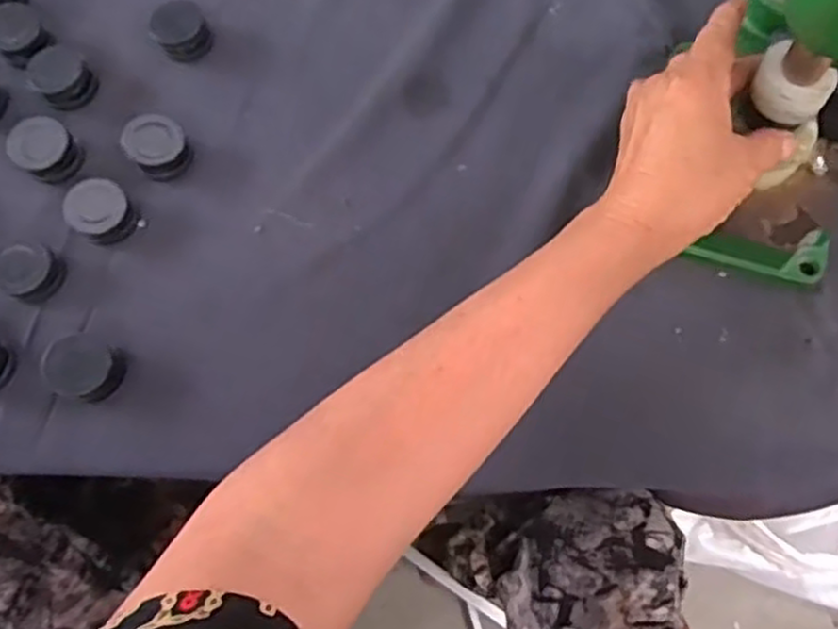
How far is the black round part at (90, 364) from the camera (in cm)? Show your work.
Opposite edges: (41, 367), (128, 367)
Actual size ≈ 4.6 cm
Apparent size = 128 − 41 = 87 px
Focal length ≈ 750 px
Depth = focal length × actual size / apparent size = 750 × 4.6 / 87 = 39.7 cm
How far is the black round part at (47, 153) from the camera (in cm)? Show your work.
Opposite edges: (4, 148), (80, 148)
Actual size ≈ 4.4 cm
Apparent size = 80 − 4 = 76 px
Depth = focal length × actual size / apparent size = 750 × 4.4 / 76 = 43.4 cm
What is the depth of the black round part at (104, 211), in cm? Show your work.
Opposite edges: (61, 213), (136, 213)
Actual size ≈ 4.2 cm
Apparent size = 136 − 61 = 75 px
Depth = focal length × actual size / apparent size = 750 × 4.2 / 75 = 42.0 cm
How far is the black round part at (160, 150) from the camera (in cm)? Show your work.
Opposite edges: (120, 147), (192, 147)
Actual size ≈ 4.2 cm
Apparent size = 192 − 120 = 72 px
Depth = focal length × actual size / apparent size = 750 × 4.2 / 72 = 43.8 cm
